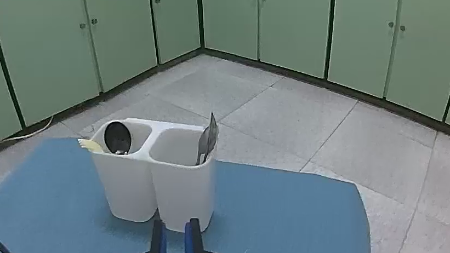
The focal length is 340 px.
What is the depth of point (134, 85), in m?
2.046
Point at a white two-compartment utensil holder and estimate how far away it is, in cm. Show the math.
Location: (157, 174)
Opposite edges: (96, 168), (213, 181)
Apparent size = sqrt((213 - 96)^2 + (181 - 168)^2) = 118 px
Real size ≈ 14.3 cm
Distance = focal length * real size / apparent size = 340 * 14.3 / 118 = 41.2 cm
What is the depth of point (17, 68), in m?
1.454
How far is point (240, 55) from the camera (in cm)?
216.3
